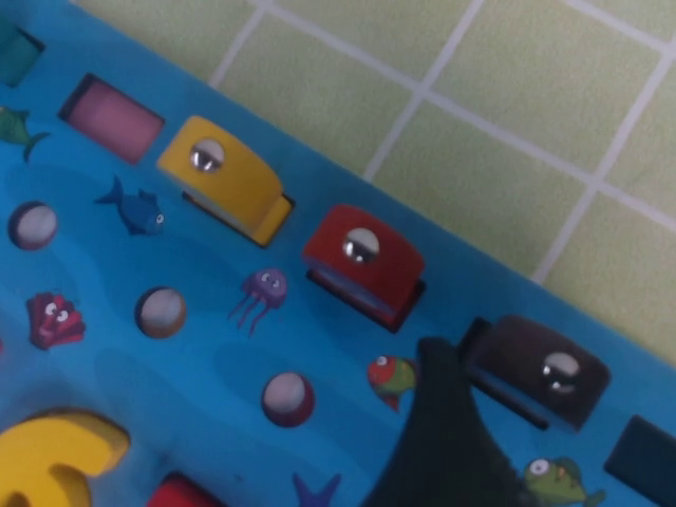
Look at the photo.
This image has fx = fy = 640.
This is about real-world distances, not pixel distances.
From pixel (125, 452) to pixel (371, 223) it is 8 centimetres.
Comparing pixel (406, 263) and pixel (139, 426), the smaller distance from the camera belongs to pixel (406, 263).
Along the camera's viewing axis, pixel (125, 452) is 15 centimetres out.
